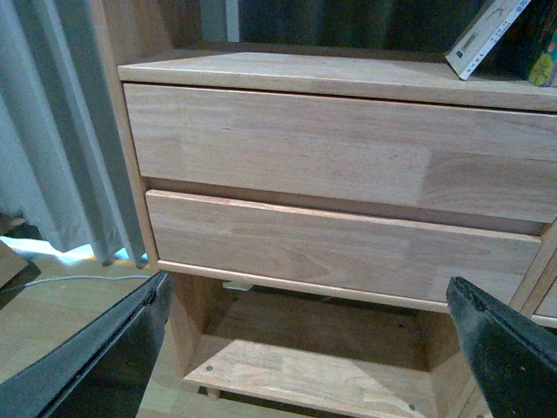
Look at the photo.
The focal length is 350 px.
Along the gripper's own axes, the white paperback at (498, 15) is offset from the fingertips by 0.232 metres right, 0.069 metres up and 0.356 metres forward.
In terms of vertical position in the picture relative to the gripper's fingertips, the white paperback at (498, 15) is further up.
